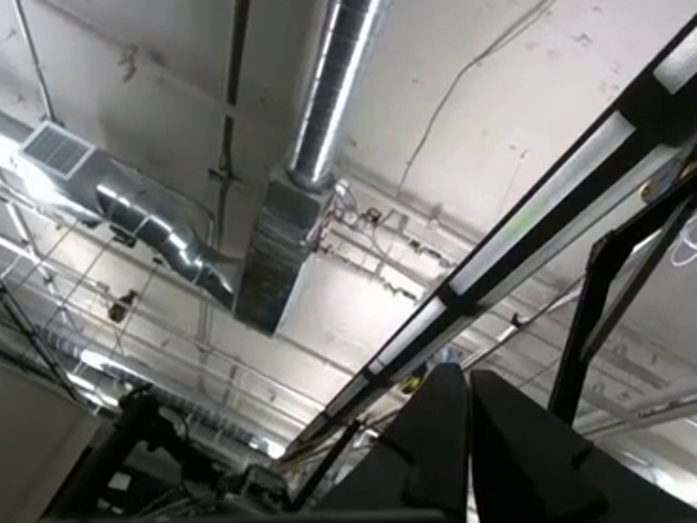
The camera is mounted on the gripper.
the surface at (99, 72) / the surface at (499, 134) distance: 1.49 m.
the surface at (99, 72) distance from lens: 2.32 m.
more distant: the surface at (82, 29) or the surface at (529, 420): The surface at (82, 29).
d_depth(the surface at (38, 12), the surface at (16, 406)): 1.64 m.
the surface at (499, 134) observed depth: 1.68 m.
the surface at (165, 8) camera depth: 1.93 m.
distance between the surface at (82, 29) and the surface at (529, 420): 2.41 m.
